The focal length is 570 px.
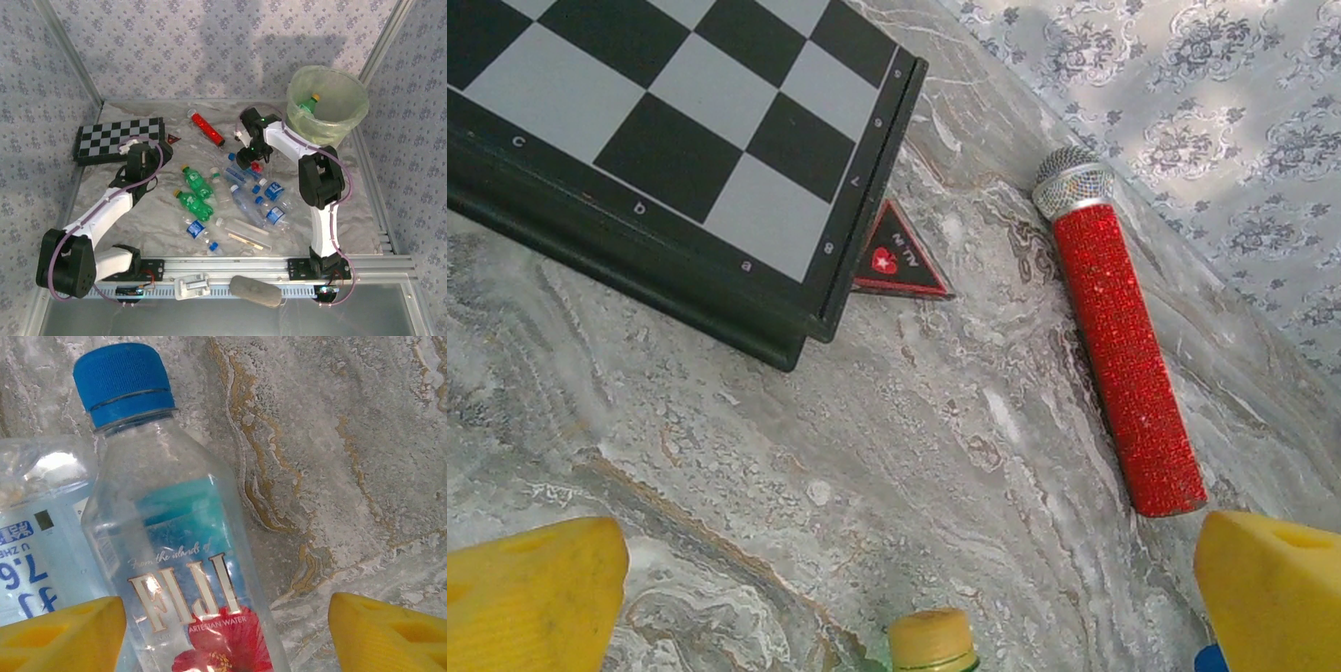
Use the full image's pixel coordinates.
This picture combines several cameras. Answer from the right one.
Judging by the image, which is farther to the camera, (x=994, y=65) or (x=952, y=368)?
(x=994, y=65)

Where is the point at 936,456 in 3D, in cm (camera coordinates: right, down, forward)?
(2.1, 5.8, 27.4)

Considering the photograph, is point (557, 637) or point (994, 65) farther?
point (994, 65)

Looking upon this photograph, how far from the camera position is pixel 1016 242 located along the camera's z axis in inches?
14.18

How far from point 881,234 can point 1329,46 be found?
13.26 inches

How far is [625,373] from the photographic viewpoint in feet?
0.697

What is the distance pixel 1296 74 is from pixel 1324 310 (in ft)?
0.805

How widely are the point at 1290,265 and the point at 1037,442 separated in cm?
36.0

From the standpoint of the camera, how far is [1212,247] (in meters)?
0.518

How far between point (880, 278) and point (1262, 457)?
353 millimetres

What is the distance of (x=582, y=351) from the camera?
8.15 inches

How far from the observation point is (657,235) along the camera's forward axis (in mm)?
193

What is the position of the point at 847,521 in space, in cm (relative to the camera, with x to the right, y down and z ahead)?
(-1.9, 7.8, 24.0)

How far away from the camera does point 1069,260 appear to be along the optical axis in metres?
0.354

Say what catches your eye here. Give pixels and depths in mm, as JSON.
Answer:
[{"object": "yellow cap", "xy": [932, 645], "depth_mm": 198}, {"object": "red tube", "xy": [1125, 356], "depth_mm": 332}, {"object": "small triangle", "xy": [900, 257], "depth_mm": 294}]

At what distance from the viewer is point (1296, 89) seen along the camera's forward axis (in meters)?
0.396

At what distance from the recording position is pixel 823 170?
0.790 ft

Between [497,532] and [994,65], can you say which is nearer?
[497,532]
